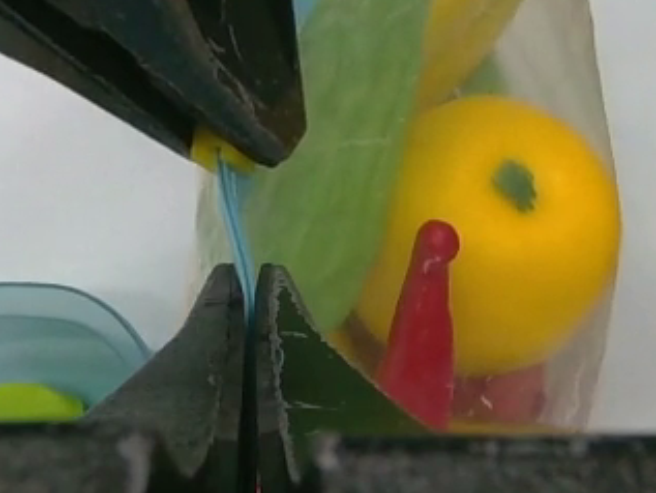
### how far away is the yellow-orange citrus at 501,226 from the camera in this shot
Depth: 20.8 cm.

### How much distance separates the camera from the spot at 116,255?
Estimated at 44.3 cm.

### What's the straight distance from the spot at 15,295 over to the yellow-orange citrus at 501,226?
About 25.2 cm, straight-line.

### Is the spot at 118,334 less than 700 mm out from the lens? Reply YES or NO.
YES

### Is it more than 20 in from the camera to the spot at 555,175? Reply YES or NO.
NO

